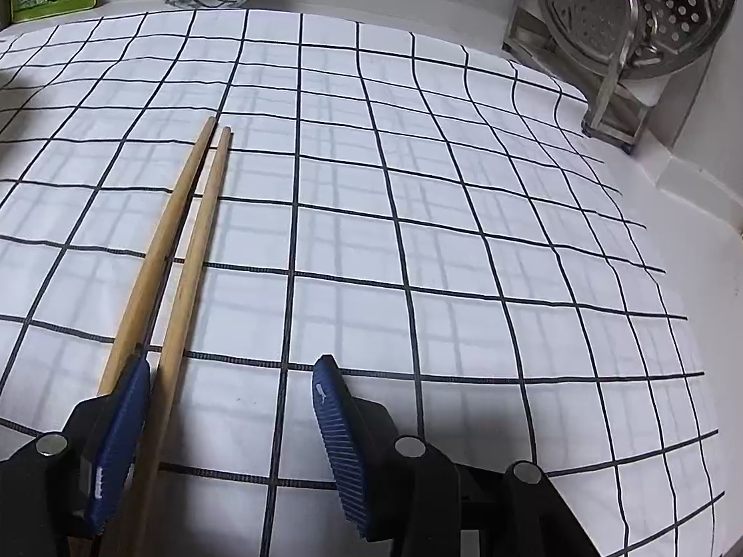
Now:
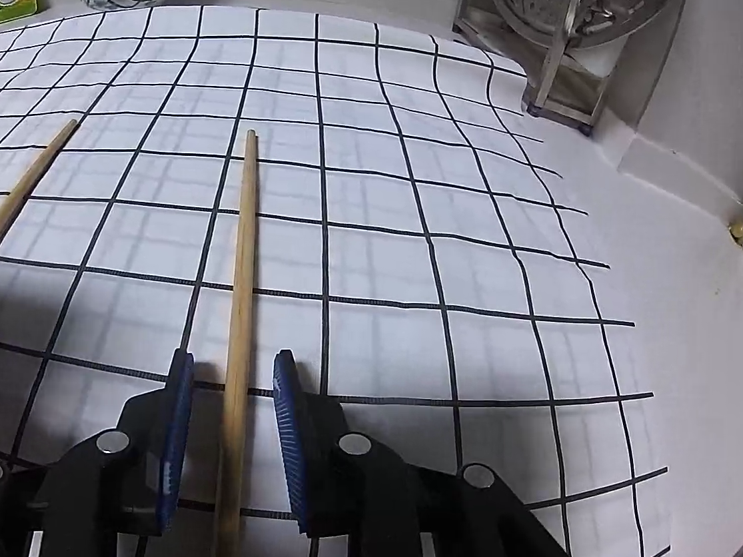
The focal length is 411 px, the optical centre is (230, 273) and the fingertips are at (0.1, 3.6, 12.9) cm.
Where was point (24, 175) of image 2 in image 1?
[182, 172]
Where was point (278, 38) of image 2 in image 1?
[377, 52]
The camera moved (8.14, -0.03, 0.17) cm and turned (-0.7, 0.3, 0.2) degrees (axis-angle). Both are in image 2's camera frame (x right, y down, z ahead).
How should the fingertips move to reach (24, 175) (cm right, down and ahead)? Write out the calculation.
Match in image 1: (182, 172)
Lens distortion: too large to triangulate
Estimated depth: about 19.1 cm
Right of the camera: about -10.7 cm
Down from the camera: about -5.1 cm
From the fingertips = (right, down, depth) - fingertips = (-10.7, -5.1, 19.1) - (0.1, 3.6, 12.9) = (-10.8, -8.7, 6.2) cm
Between the fingers? no
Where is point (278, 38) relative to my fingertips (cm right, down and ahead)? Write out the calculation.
Match in image 1: (377, 52)
Lens distortion: too large to triangulate
Estimated depth: about 28.1 cm
Right of the camera: about 3.8 cm
Down from the camera: about -18.3 cm
From the fingertips = (right, down, depth) - fingertips = (3.8, -18.3, 28.1) - (0.1, 3.6, 12.9) = (3.7, -21.9, 15.2) cm
Between the fingers? no
